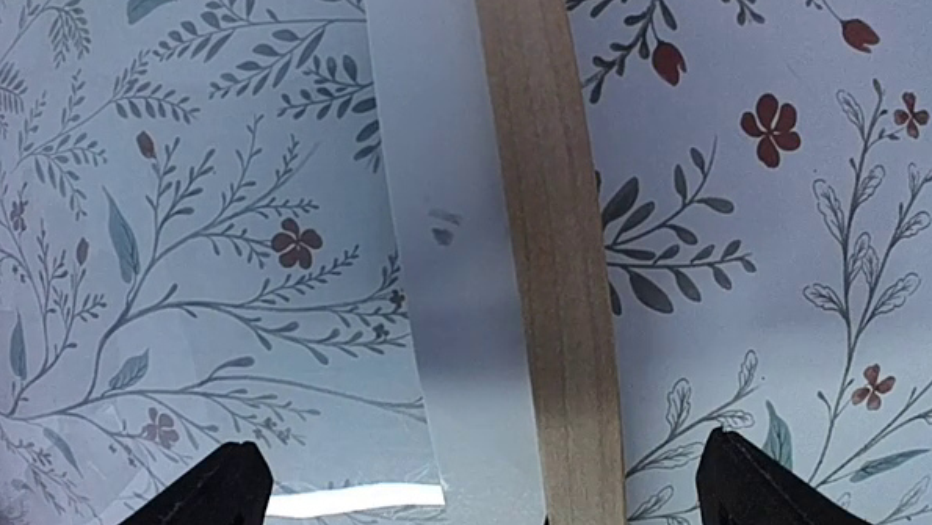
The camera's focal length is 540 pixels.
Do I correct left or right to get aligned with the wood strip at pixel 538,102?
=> It's right for the wood strip at pixel 538,102.
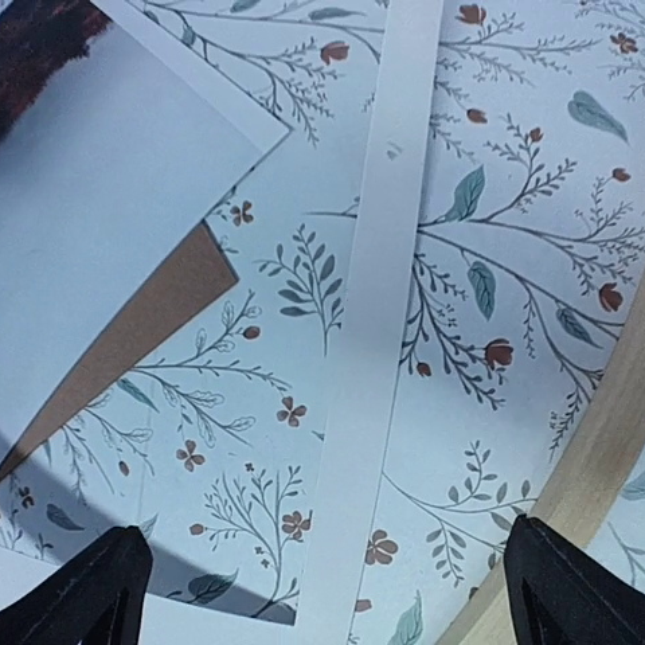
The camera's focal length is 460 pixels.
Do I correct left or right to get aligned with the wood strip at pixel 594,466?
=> It's right for the wood strip at pixel 594,466.
